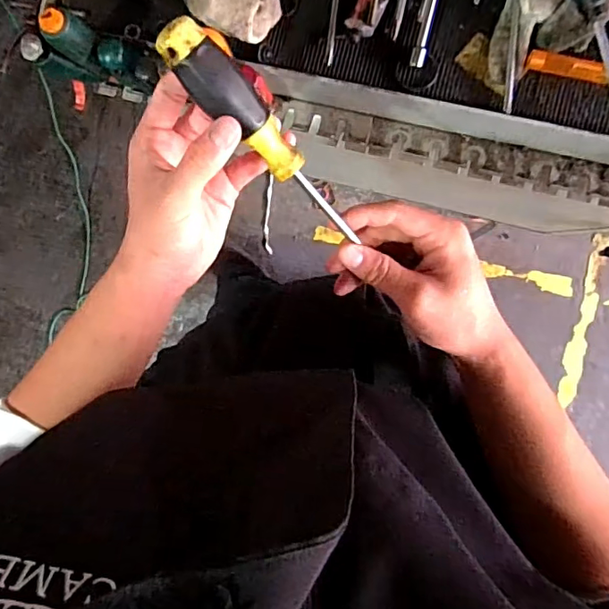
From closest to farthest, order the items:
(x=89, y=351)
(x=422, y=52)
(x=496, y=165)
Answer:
1. (x=89, y=351)
2. (x=422, y=52)
3. (x=496, y=165)

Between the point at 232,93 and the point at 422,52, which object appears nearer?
the point at 232,93

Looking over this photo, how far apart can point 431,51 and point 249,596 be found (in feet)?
1.33

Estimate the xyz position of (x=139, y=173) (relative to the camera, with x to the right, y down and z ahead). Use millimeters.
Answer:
(-104, -84, 322)

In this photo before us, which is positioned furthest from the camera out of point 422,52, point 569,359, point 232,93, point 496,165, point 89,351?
point 569,359

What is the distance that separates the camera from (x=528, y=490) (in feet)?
1.23

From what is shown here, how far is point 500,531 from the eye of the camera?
0.30 m

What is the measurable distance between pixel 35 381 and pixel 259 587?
10.42 inches

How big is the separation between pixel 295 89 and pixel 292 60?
0.06 metres

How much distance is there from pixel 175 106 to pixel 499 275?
120.5 centimetres

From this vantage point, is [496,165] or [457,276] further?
[496,165]

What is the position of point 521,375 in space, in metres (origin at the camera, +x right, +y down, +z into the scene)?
(0.142, 0.044, 0.365)

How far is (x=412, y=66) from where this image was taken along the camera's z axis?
0.42 metres

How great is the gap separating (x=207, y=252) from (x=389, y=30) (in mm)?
236

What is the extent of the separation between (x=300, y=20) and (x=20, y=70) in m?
1.40

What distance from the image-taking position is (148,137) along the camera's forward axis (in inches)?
12.62

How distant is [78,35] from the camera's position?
1.308 ft

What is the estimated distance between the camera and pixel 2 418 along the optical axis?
367mm

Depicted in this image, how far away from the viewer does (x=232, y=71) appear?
0.926 feet

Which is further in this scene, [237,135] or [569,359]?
[569,359]

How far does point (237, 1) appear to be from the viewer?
1.308 ft

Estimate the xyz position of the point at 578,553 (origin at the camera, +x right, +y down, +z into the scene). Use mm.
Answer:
(173, 156, 366)

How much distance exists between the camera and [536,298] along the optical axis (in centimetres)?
137.5
